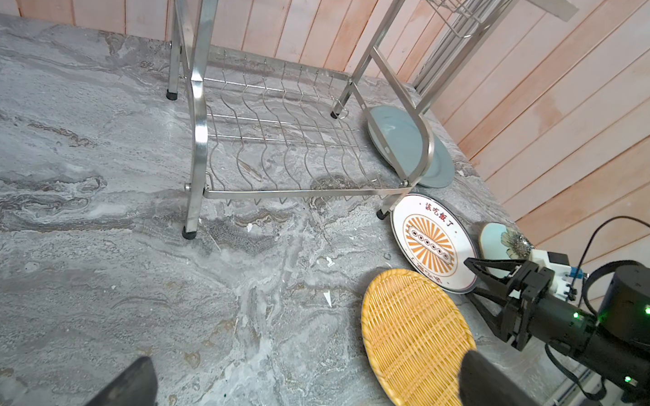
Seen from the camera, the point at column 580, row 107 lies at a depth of 67.5 centimeters.
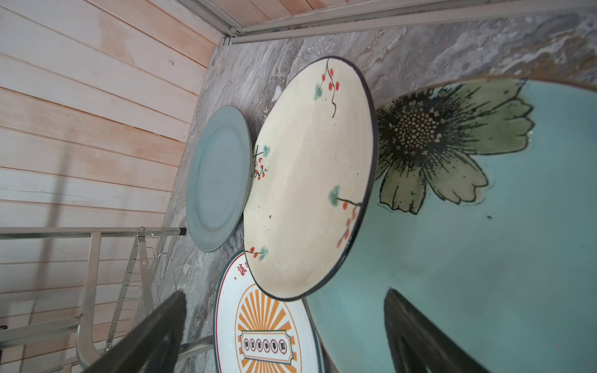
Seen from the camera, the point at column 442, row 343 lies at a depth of 6.4 centimeters.
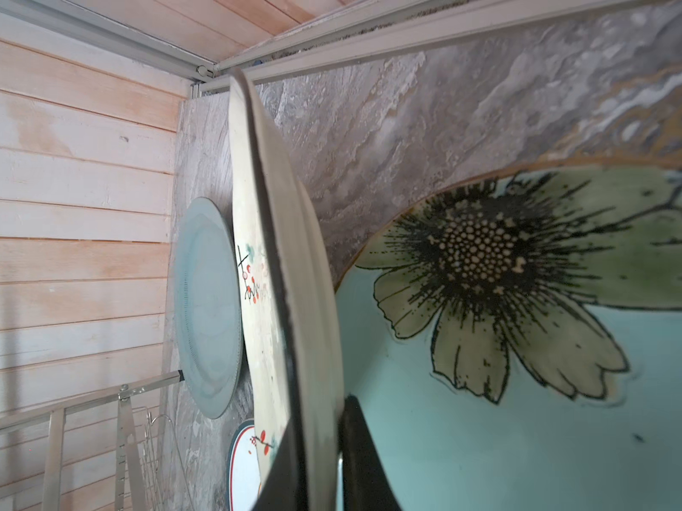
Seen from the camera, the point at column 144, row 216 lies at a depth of 48.0 centimeters.
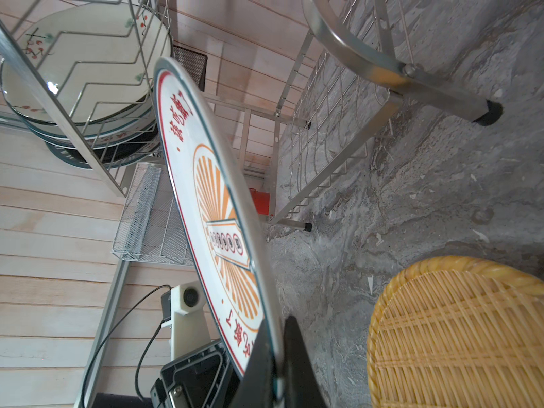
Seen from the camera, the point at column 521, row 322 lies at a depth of 12.4 centimeters.
